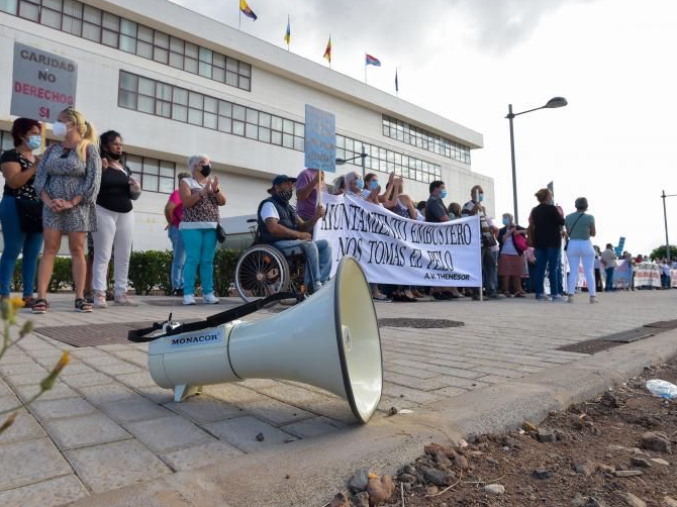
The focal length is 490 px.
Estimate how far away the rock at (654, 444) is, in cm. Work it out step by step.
Endpoints: (639, 439), (670, 445)
Actual size ≈ 11.6 cm
Size in the image = √((670 − 639)² + (445 − 439)²) = 32 px
Depth = focal length × actual size ÷ size in the image = 490 × 11.6 ÷ 32 = 177.6 cm
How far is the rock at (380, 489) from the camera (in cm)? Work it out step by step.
Endpoints: (374, 473), (374, 504)
Actual size ≈ 8.3 cm
Size in the image = 504 − 473 = 31 px
Depth = focal length × actual size ÷ size in the image = 490 × 8.3 ÷ 31 = 131.2 cm
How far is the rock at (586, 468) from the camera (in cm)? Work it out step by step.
Endpoints: (572, 467), (597, 467)
Actual size ≈ 7.6 cm
Size in the image = 597 − 572 = 25 px
Depth = focal length × actual size ÷ size in the image = 490 × 7.6 ÷ 25 = 149.0 cm
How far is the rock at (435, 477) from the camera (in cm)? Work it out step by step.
Endpoints: (417, 470), (453, 477)
Actual size ≈ 10.6 cm
Size in the image = √((453 − 417)² + (477 − 470)²) = 37 px
Depth = focal length × actual size ÷ size in the image = 490 × 10.6 ÷ 37 = 140.4 cm
